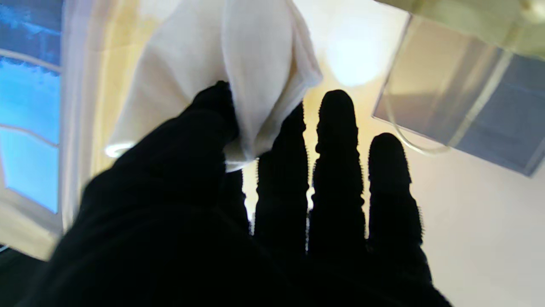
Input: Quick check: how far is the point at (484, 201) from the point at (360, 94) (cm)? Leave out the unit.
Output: 35
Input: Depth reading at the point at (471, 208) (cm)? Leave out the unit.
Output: 51
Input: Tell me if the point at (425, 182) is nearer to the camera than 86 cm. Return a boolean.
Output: true
